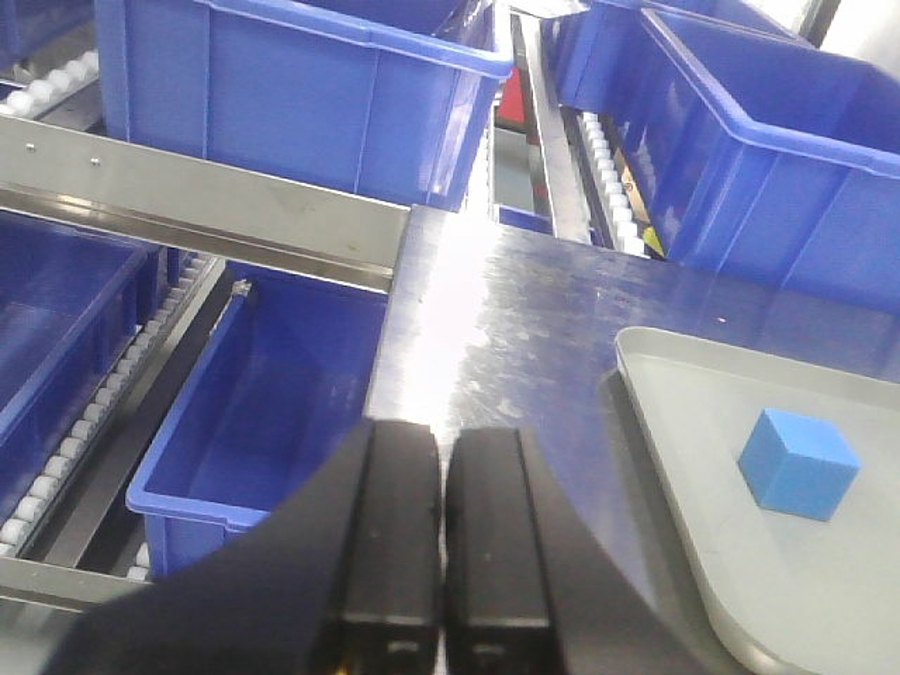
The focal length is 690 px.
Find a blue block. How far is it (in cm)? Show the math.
Position in the image: (798, 464)
Edge pixels: (775, 510), (821, 419)
Size in pixels = √((821 − 775)² + (510 − 419)²) = 102 px
Physical size ≈ 4.9 cm
Depth = focal length × physical size ÷ size in pixels = 690 × 4.9 ÷ 102 = 33.1 cm
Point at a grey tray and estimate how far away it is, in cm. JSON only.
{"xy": [802, 594], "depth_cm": 28.3}
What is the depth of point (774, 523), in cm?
31.6
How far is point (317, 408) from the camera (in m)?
1.088
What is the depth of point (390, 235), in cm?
62.1
